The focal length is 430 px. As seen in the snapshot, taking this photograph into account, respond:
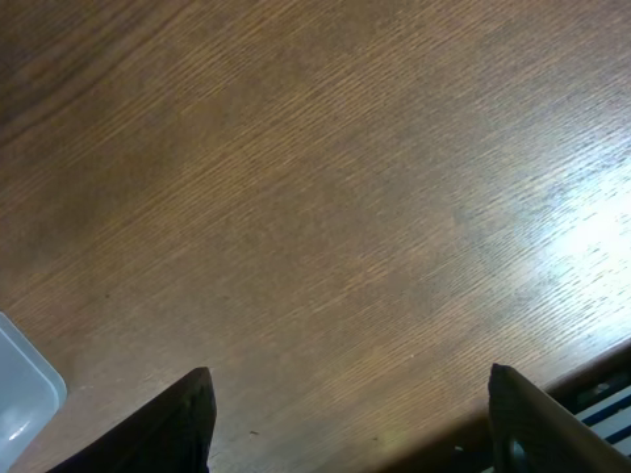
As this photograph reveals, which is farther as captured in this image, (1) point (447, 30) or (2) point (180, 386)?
(1) point (447, 30)

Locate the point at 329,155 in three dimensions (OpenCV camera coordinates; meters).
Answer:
(0.008, -0.046, 0.243)

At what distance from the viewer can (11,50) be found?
0.242 metres

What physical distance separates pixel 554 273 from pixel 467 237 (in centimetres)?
5.9

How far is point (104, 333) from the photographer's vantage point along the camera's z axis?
0.278m

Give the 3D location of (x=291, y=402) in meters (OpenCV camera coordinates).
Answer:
(-0.015, 0.109, 0.281)

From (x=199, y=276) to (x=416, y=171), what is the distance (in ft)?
0.474

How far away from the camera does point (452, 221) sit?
0.247 metres

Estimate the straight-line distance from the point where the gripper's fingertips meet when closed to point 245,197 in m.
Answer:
0.174

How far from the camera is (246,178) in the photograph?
0.249m

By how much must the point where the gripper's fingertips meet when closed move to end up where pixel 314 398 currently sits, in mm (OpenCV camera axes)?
(-6, 72, 185)

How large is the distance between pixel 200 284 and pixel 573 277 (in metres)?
0.228

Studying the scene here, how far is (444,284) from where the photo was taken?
256 mm

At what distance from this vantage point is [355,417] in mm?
281

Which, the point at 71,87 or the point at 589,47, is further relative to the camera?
the point at 71,87

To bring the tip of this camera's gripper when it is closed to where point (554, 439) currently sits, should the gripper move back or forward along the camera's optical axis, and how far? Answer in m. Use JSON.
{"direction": "back", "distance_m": 0.032}

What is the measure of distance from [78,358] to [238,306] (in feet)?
0.367

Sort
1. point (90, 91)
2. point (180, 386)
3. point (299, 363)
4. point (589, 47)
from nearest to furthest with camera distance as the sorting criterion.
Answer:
point (180, 386), point (589, 47), point (90, 91), point (299, 363)

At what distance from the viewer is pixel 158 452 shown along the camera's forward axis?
72 mm

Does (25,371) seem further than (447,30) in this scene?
Yes

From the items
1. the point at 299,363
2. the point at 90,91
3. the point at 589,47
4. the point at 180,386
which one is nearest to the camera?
the point at 180,386

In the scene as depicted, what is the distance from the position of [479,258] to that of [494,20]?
132 mm

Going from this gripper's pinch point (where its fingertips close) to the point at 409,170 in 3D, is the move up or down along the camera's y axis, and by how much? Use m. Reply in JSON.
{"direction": "up", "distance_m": 0.073}

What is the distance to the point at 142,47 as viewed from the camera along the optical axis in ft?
0.777

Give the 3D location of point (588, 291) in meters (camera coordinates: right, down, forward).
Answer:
(0.168, 0.034, 0.251)

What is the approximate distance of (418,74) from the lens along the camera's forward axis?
0.230 metres

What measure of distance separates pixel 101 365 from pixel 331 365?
0.488 ft
